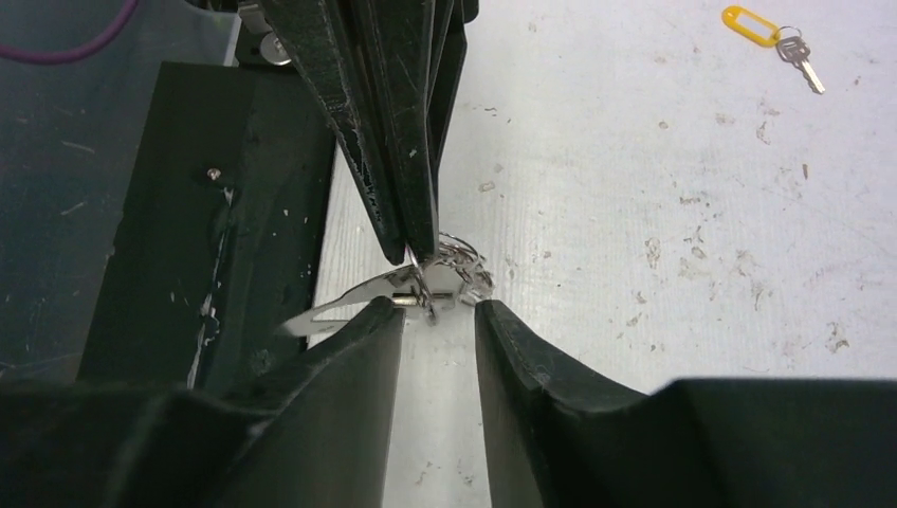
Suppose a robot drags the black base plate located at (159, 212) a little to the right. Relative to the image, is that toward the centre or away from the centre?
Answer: toward the centre
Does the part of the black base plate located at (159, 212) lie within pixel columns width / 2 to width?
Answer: no
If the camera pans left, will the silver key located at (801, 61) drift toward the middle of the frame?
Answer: no
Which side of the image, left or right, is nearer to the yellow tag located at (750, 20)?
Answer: right
